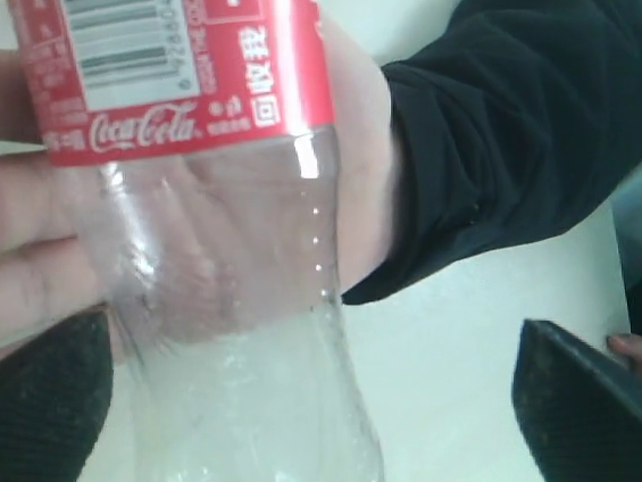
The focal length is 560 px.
What's the distance from my viewpoint to the red label near column 226, row 74?
[1] 0.061 meters
[2] 0.154 meters
[3] 0.097 meters
[4] 0.038 meters
Answer: 3
Camera-to-pixel column 206, row 129 range?
[1] 0.147 meters
[2] 0.099 meters
[3] 0.067 meters
[4] 0.045 meters
Answer: 2
Give me the difference in range between pixel column 531, row 468 and pixel column 570, row 443, the first being farther.
[1] 0.176 meters
[2] 0.053 meters
[3] 0.322 meters
[4] 0.096 meters
Answer: 3
What's the distance to pixel column 528, row 435 from the camera position?
[1] 0.075 meters
[2] 0.117 meters
[3] 0.031 meters
[4] 0.048 meters
Answer: 2
Depth estimate for pixel column 628, row 296, please.
[1] 1.091 meters
[2] 1.534 meters
[3] 0.775 meters
[4] 0.551 meters
Answer: 4
Compared with pixel column 548, row 416, is pixel column 16, row 433 closer to the camera?
[1] No
[2] Yes
Answer: 2
How far off is the red label near column 226, row 74 from pixel column 528, row 435?
[1] 0.063 meters
[2] 0.043 meters
[3] 0.134 meters
[4] 0.092 meters
Answer: 4
